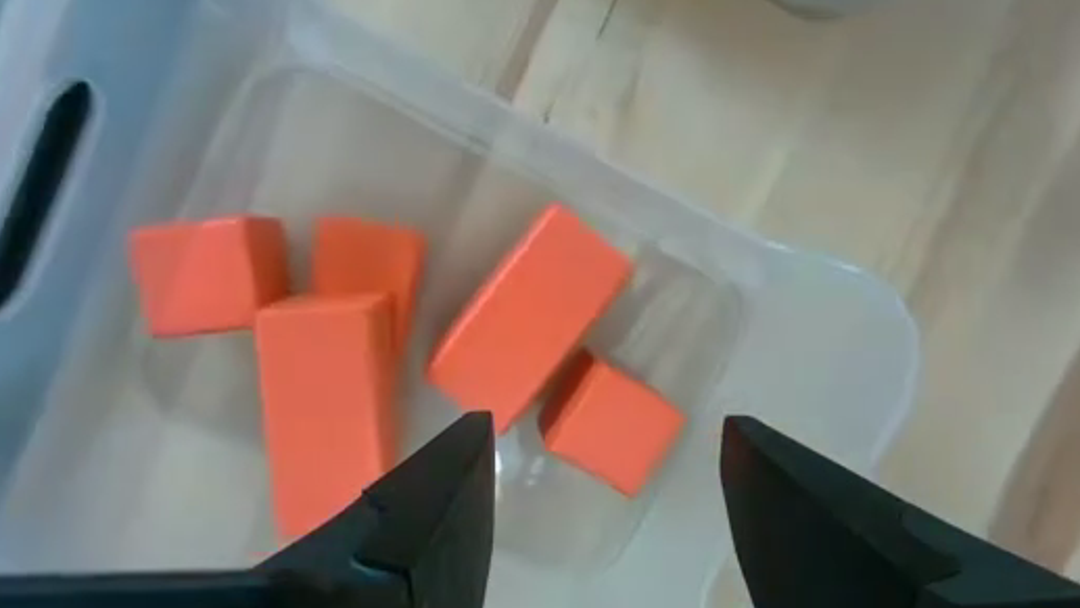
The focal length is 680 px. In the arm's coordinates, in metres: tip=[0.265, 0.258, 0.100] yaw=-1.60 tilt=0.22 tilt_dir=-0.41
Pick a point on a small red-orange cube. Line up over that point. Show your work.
Small red-orange cube: at (611, 427)
Spot straight below the gripper: (579, 356)
Gap right in the image ≈ 0.010 m
Gap up in the image ≈ -0.021 m
Image right, in the arm's axes = (cos(yaw), sin(yaw)) = (cos(-1.60), sin(-1.60)) = (-0.029, -1.000)
Image up, in the arm's axes = (-sin(yaw), cos(yaw)) = (1.000, -0.029)
Move = gap right * image right + gap up * image up = 0.010 * (-0.029, -1.000) + (-0.021) * (1.000, -0.029) = (-0.021, -0.009) m
New position = tip + move = (0.265, 0.258) + (-0.021, -0.009) = (0.244, 0.249) m
Distance to move = sqrt((-0.021)^2 + (-0.009)^2) = 0.023 m
Lined up before moving (within 0.02 m)? 0.023 >= 0.02, so no
